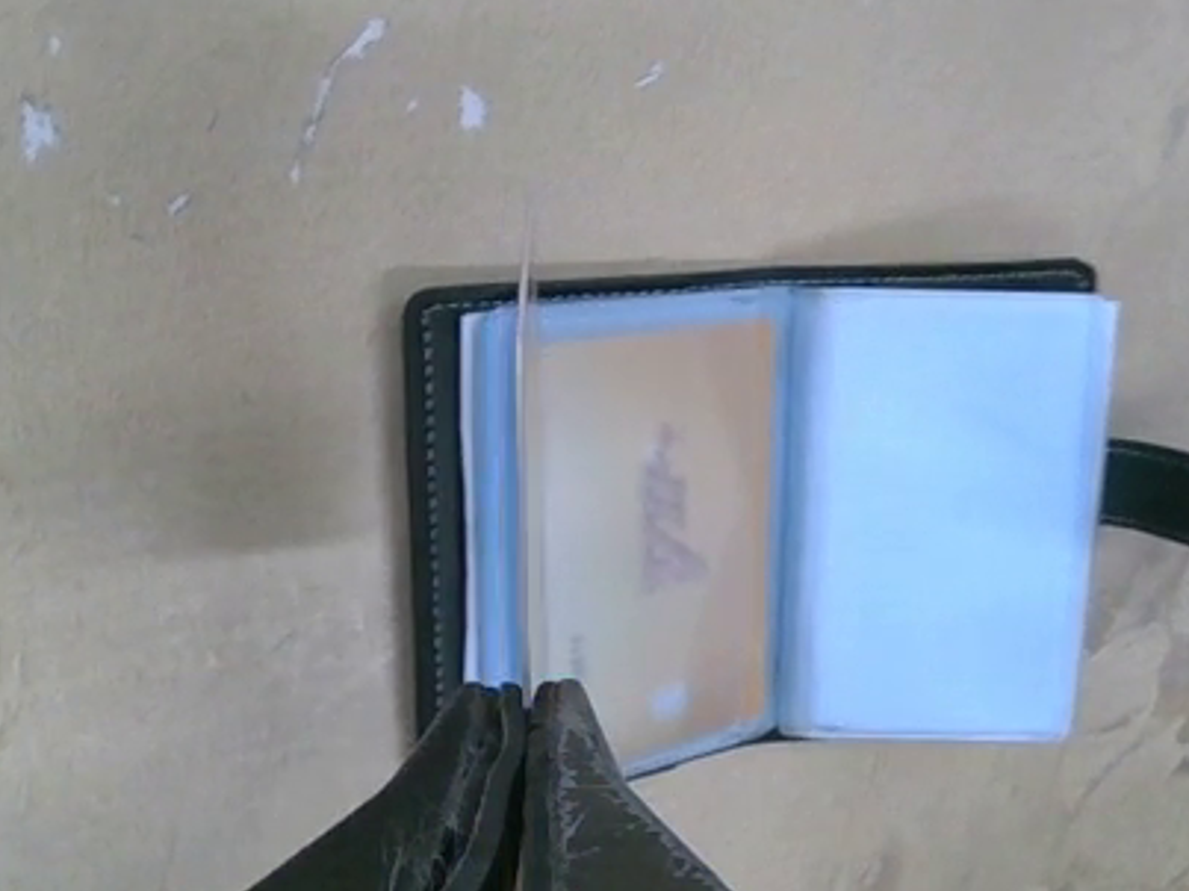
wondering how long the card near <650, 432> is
Around 8.4 cm long.
